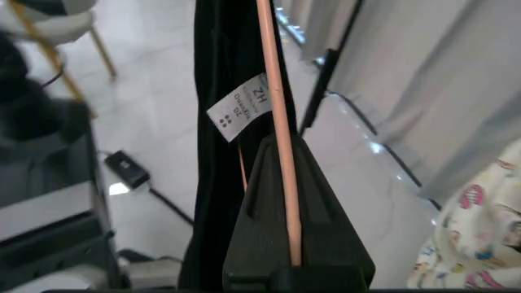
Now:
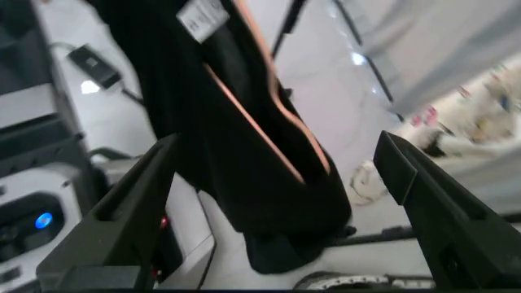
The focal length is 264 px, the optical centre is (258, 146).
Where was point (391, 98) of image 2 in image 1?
[418, 182]
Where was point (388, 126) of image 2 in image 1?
[423, 213]
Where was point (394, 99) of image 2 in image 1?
[422, 184]
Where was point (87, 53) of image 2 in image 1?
[121, 157]
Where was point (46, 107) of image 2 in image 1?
[84, 204]
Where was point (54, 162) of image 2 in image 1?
[80, 264]
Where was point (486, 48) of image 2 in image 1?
[506, 127]
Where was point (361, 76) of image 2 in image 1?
[383, 164]
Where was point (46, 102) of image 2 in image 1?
[85, 199]
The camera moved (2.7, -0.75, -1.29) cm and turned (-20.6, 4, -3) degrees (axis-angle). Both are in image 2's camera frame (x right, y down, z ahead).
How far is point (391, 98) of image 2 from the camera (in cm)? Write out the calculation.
Match in image 1: (418, 182)
Lens distortion: small
With the camera's turn undone = (418, 182) rotated by (20.6, -4, 3) degrees = (396, 94)
Disparity in x = 396 - 391 = 5 px, too small to triangulate
Depth: about 148.4 cm
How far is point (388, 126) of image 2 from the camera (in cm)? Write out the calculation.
Match in image 1: (423, 213)
Lens distortion: small
With the camera's turn undone = (423, 213) rotated by (20.6, -4, 3) degrees = (393, 123)
Disparity in x = 393 - 388 = 5 px, too small to triangulate
Depth: about 143.1 cm
